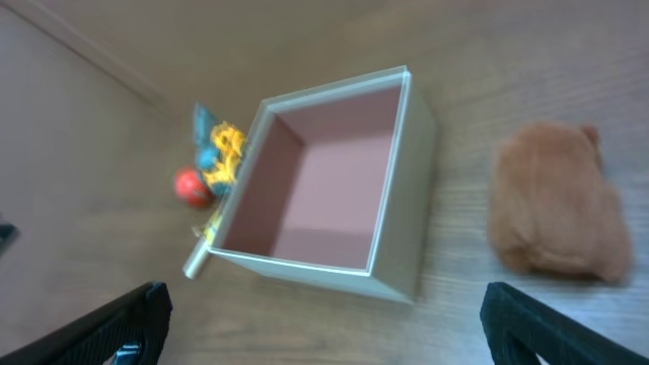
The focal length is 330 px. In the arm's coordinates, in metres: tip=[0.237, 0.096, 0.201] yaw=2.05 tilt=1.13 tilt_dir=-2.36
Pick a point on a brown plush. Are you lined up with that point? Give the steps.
Brown plush: pixel (558, 226)
Going straight down, the gripper lands: below the image
Offset right in the image ≈ 0.080 m
Offset up in the image ≈ 0.069 m
Image right, in the arm's axes = (cos(yaw), sin(yaw)) = (cos(2.05), sin(2.05)) = (-0.461, 0.887)
Image up, in the arm's axes = (-sin(yaw), cos(yaw)) = (-0.887, -0.461)
Move = offset right × image right + offset up × image up = 0.080 × (-0.461, 0.887) + 0.069 × (-0.887, -0.461) = (-0.098, 0.039) m
Goal = tip + move = (0.237, 0.096) + (-0.098, 0.039) = (0.139, 0.135) m
Length of the move = √((-0.098)² + 0.039²) = 0.105 m
Lined up (within 0.02 m)? 0.105 ≥ 0.02, so no
